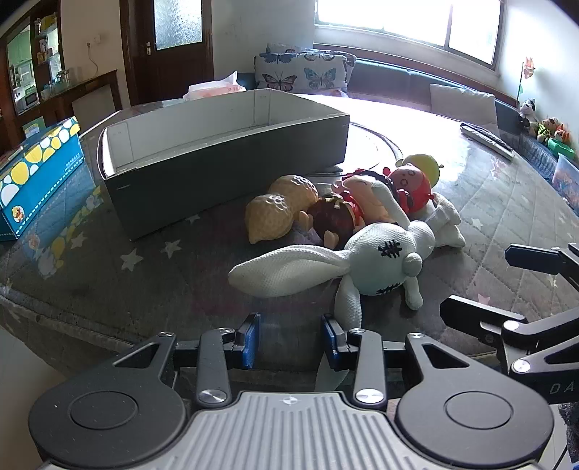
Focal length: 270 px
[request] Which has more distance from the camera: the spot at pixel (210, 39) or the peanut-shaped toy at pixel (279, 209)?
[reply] The spot at pixel (210, 39).
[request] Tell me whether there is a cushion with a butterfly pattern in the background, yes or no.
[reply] Yes, there is one.
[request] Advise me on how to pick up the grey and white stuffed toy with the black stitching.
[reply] Close the gripper gently around its soft body and lift it slowly, without pulling on its thin limbs.
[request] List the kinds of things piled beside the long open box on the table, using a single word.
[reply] Toys
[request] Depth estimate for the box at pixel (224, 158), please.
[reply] Roughly 8.9 inches from the viewpoint.
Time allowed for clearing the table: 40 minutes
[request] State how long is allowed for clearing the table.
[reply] The time allowed for clearing the table is 40 minutes.
